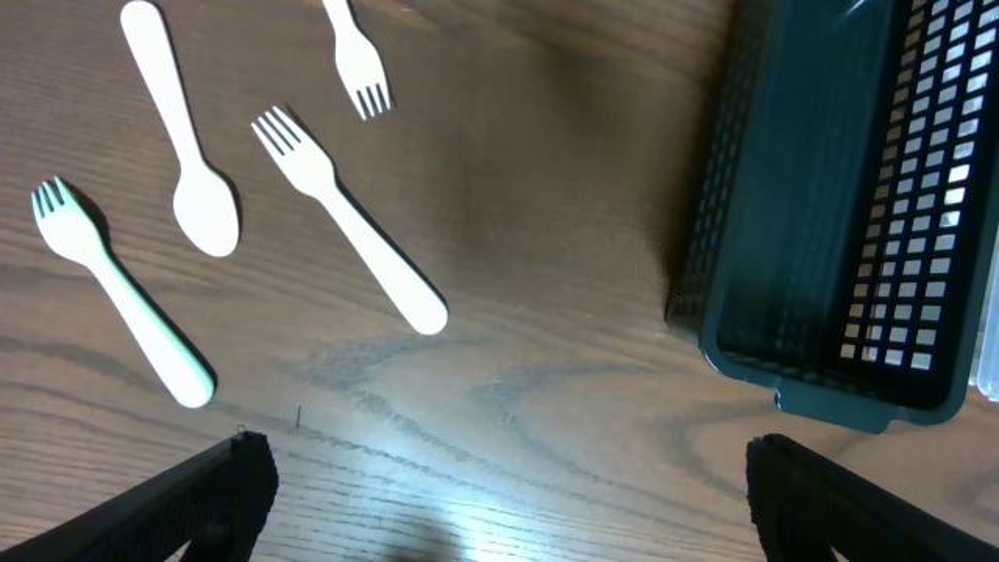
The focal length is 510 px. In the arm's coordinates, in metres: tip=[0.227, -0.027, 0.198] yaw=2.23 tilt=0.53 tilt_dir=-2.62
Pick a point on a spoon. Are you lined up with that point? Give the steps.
Spoon: pixel (206, 213)
Where the gripper would land: (474, 362)
Error right in the picture: about -0.158 m
Error up in the picture: about 0.086 m
Picture right, in the arm's axes = (cos(yaw), sin(yaw)) = (cos(2.23), sin(2.23)) = (-0.612, 0.790)
Picture up, in the arm's axes = (-sin(yaw), cos(yaw)) = (-0.790, -0.612)
Move = error right * picture right + error up * picture up = -0.158 * (-0.612, 0.790) + 0.086 * (-0.790, -0.612) = (0.029, -0.177) m
Goal = tip + move = (0.227, -0.027) + (0.029, -0.177) = (0.256, -0.204) m
Distance to move = sqrt(0.029^2 + (-0.177)^2) = 0.179 m
Lined up (within 0.02 m)? 0.179 >= 0.02, so no
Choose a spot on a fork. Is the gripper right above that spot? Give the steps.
Fork: pixel (71, 234)
Where the gripper would land: (474, 362)
Error right in the picture: about -0.233 m
Error up in the picture: about 0.072 m
Picture right, in the arm's axes = (cos(yaw), sin(yaw)) = (cos(2.23), sin(2.23)) = (-0.612, 0.790)
Picture up, in the arm's axes = (-sin(yaw), cos(yaw)) = (-0.790, -0.612)
Move = error right * picture right + error up * picture up = -0.233 * (-0.612, 0.790) + 0.072 * (-0.790, -0.612) = (0.086, -0.228) m
Goal = tip + move = (0.227, -0.027) + (0.086, -0.228) = (0.313, -0.255) m
Distance to move = sqrt(0.086^2 + (-0.228)^2) = 0.244 m
Lined up (within 0.02 m)? 0.244 >= 0.02, so no
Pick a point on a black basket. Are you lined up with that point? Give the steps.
Black basket: pixel (828, 305)
Where the gripper would land: (474, 362)
Error right in the picture: about 0.218 m
Error up in the picture: about 0.036 m
Picture right, in the arm's axes = (cos(yaw), sin(yaw)) = (cos(2.23), sin(2.23)) = (-0.612, 0.790)
Picture up, in the arm's axes = (-sin(yaw), cos(yaw)) = (-0.790, -0.612)
Move = error right * picture right + error up * picture up = 0.218 * (-0.612, 0.790) + 0.036 * (-0.790, -0.612) = (-0.162, 0.150) m
Goal = tip + move = (0.227, -0.027) + (-0.162, 0.150) = (0.065, 0.123) m
Distance to move = sqrt((-0.162)^2 + 0.150^2) = 0.221 m
Lined up (within 0.02 m)? 0.221 >= 0.02, so no
